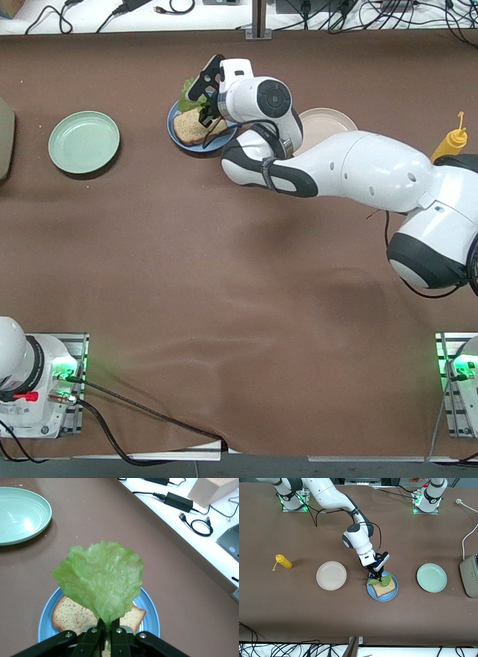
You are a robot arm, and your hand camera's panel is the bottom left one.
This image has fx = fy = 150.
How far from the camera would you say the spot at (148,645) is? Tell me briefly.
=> Roughly 10 centimeters from the viewpoint.
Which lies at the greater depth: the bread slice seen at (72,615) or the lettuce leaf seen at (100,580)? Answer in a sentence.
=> It's the bread slice.
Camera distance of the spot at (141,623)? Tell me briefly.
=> Roughly 26 centimeters from the viewpoint.
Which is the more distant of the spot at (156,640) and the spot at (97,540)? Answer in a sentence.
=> It's the spot at (97,540).
